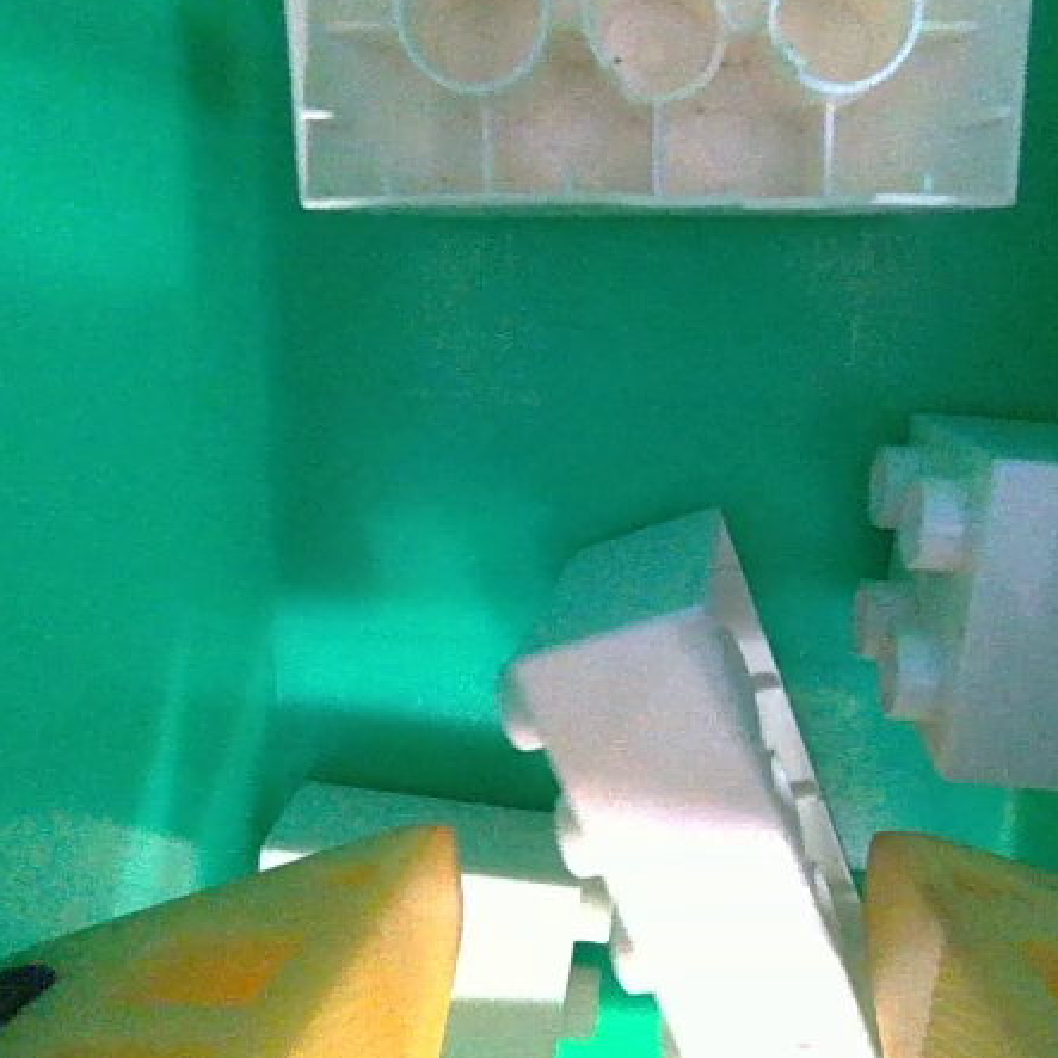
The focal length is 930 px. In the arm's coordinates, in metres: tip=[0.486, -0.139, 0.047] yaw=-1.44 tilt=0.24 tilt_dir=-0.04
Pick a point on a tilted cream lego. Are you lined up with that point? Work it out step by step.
Tilted cream lego: pixel (693, 779)
Going straight down, the gripper lands at: (659, 879)
Offset right in the picture ≈ 0.003 m
Offset up in the picture ≈ 0.014 m
Picture right, in the arm's axes = (cos(yaw), sin(yaw)) = (cos(-1.44), sin(-1.44)) = (0.130, -0.991)
Picture up, in the arm's axes = (-sin(yaw), cos(yaw)) = (0.991, 0.130)
Move = offset right · picture right + offset up · picture up = 0.003 · (0.130, -0.991) + 0.014 · (0.991, 0.130) = (0.014, -0.001) m
Target = tip + move = (0.486, -0.139) + (0.014, -0.001) = (0.500, -0.140) m
Distance to move = √(0.014² + (-0.001)²) = 0.014 m
Lined up (within 0.02 m)? 0.014 < 0.02, so yes
